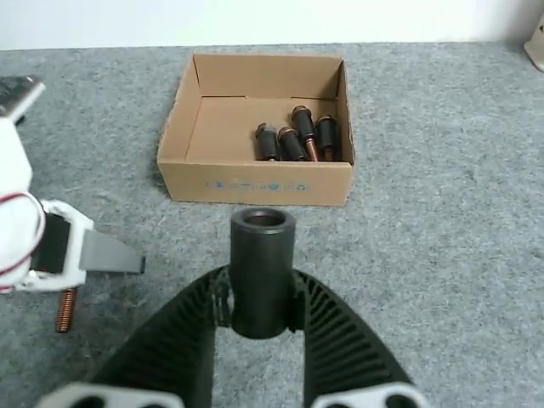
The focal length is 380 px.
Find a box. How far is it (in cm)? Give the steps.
Pixel: (255, 185)
Endpoints: (164, 127), (352, 132)
Apparent span = sqrt((352 - 164)^2 + (132 - 127)^2) = 188 px
True span: about 15.7 cm
Depth = focal length * true span / apparent span = 380 * 15.7 / 188 = 31.7 cm
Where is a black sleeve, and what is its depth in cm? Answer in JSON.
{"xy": [262, 263], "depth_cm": 9.8}
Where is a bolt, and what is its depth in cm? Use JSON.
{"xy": [64, 310], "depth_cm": 26.7}
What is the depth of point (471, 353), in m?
0.255
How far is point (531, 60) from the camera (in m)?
0.460
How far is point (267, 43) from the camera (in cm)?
48.9
